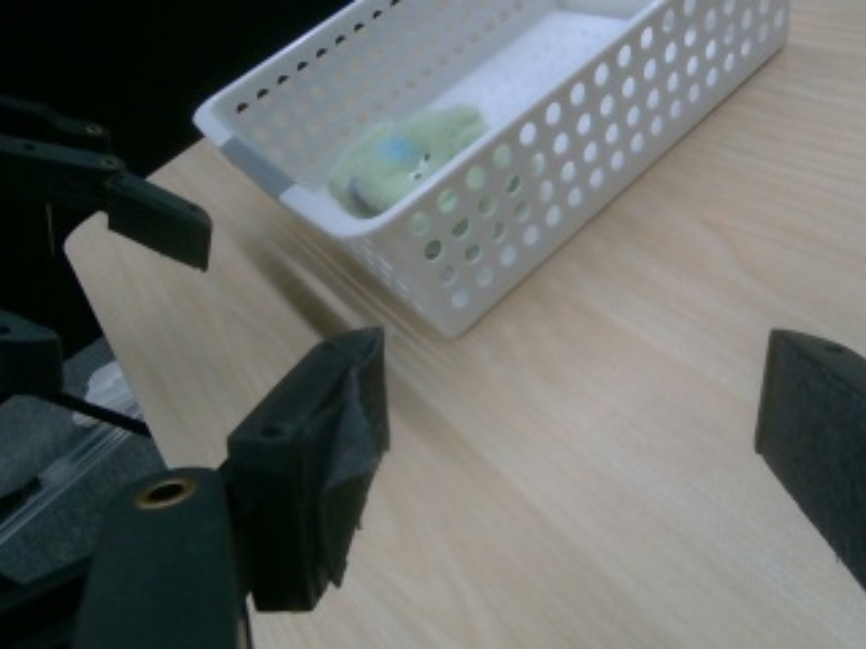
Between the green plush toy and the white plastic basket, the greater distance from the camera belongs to the green plush toy.
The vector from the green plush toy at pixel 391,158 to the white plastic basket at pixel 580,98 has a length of 108 millimeters.
